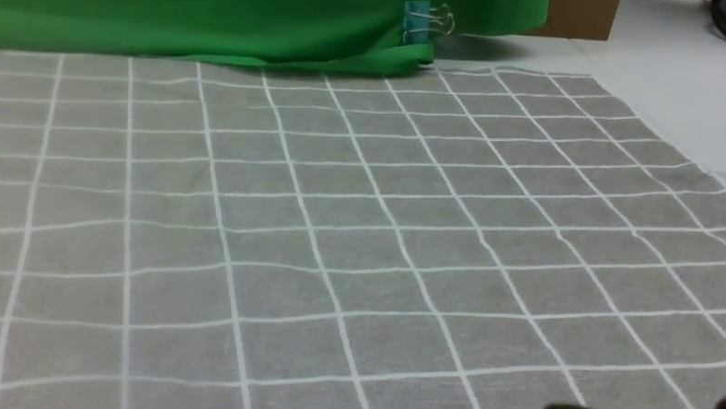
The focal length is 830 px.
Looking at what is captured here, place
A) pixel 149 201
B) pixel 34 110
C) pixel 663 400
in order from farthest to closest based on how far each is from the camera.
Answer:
1. pixel 34 110
2. pixel 149 201
3. pixel 663 400

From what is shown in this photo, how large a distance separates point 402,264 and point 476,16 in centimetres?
31.3

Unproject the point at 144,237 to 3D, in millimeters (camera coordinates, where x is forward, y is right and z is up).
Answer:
(401, -106, -16)

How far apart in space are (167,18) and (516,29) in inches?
10.40

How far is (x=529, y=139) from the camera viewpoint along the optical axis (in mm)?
550

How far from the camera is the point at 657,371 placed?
354 millimetres

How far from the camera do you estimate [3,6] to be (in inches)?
23.50

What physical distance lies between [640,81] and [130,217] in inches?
17.04

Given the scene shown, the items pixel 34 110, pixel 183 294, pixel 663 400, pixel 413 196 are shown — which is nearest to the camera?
pixel 663 400

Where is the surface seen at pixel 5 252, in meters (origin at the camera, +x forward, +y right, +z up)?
(0.378, -0.163, -0.022)

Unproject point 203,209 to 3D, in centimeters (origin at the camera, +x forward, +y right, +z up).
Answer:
(43.1, -8.2, -0.3)

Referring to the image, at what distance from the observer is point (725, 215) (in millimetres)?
486

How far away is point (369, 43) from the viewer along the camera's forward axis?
2.030 feet

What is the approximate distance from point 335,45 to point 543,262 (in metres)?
0.27

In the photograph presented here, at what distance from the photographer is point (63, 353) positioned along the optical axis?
323 millimetres

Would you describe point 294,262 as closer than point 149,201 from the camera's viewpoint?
Yes

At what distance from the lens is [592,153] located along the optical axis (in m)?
0.54

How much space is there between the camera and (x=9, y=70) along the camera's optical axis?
1.840 feet

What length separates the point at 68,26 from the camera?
60.2 cm

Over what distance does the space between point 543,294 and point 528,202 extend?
91 mm

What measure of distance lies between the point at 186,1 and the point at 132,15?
0.134ft

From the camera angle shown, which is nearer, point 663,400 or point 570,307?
point 663,400
